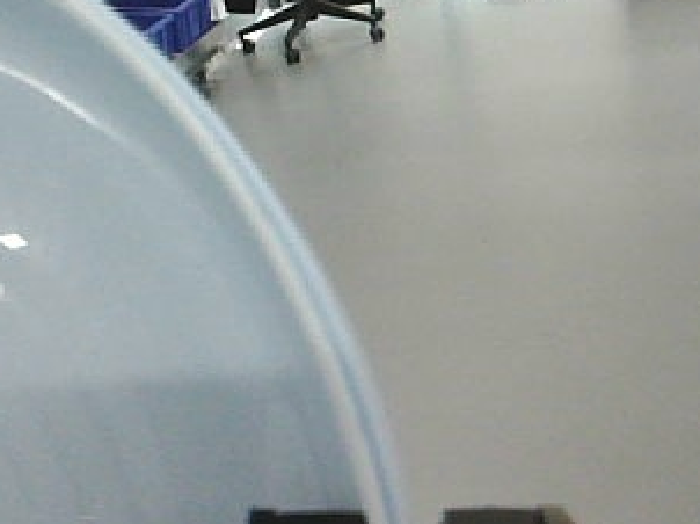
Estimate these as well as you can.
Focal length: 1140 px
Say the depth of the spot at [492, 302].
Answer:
7.4 ft
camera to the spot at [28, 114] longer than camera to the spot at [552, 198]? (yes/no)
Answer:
no
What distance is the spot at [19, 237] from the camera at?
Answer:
0.7 ft
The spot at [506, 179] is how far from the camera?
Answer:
9.3 ft
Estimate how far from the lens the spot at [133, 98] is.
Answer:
0.5 ft
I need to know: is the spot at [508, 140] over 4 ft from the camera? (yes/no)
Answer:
yes
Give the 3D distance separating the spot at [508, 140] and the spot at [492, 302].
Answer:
3.0 ft
